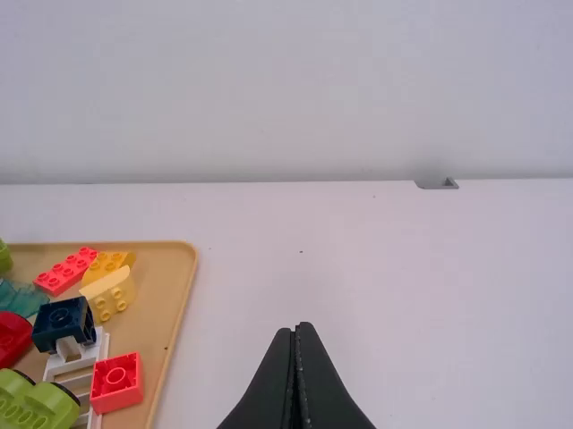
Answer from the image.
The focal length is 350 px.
The along-axis distance from the fingertips to the dark blue block at column 65, row 324 works out to 0.128 m.
Right now, the yellow brick is 0.331 m from the gripper tips.
The forward offset of the bright red block at column 117, row 383 from the gripper's fingertips along the approach axis is 0.102 m.
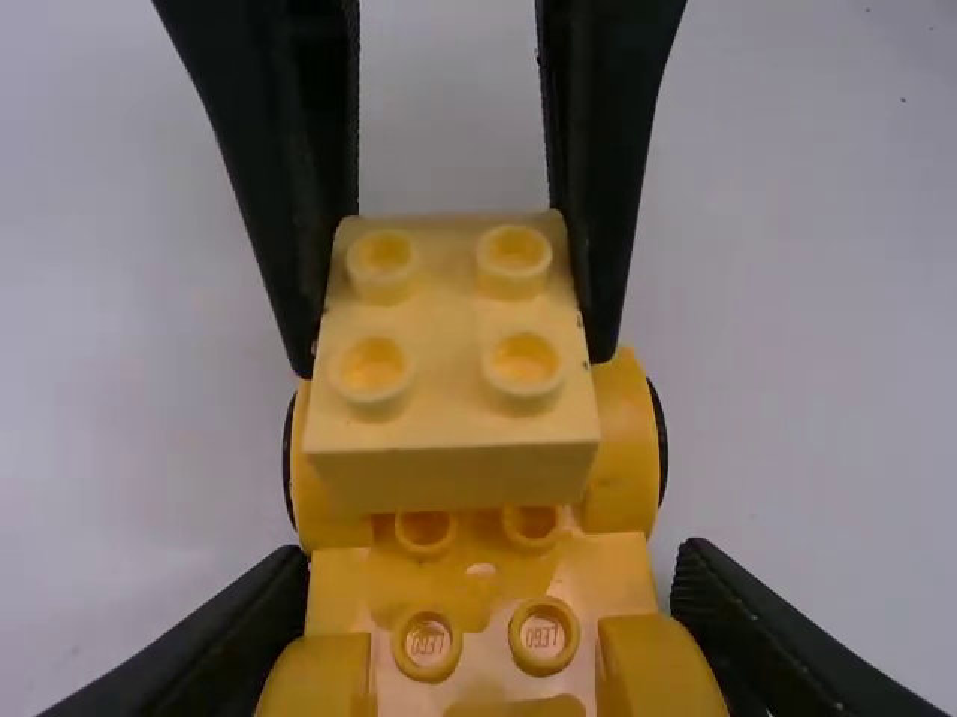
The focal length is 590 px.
Right now, the studs are 0.019 m from the gripper tips.
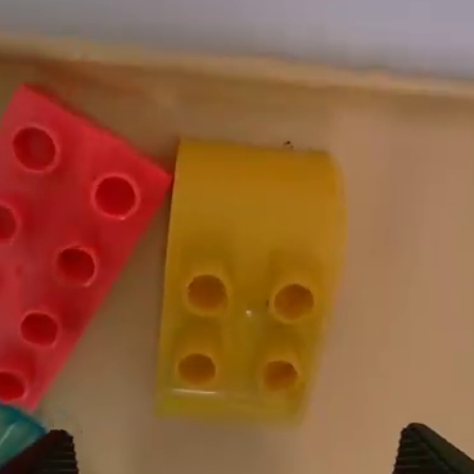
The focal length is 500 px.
Right now, the red block at column 35, row 249 is 0.056 m from the gripper tips.
